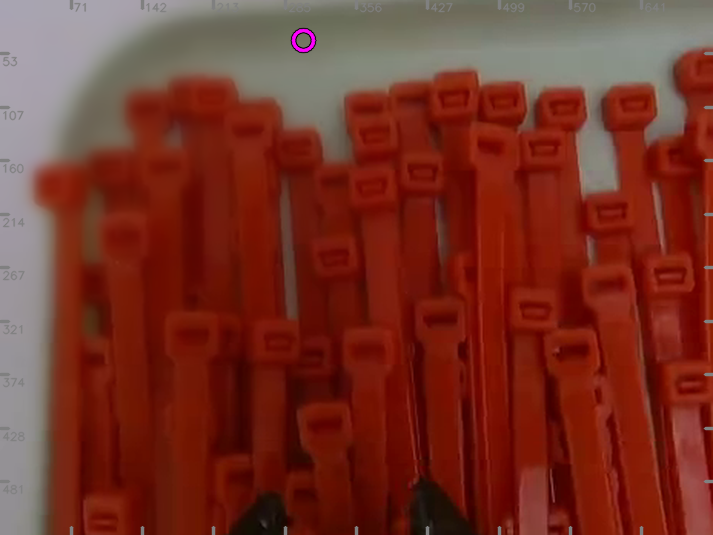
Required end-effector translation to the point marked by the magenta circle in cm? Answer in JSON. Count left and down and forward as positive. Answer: {"left_cm": 1.0, "down_cm": -6.6, "forward_cm": 7.0}
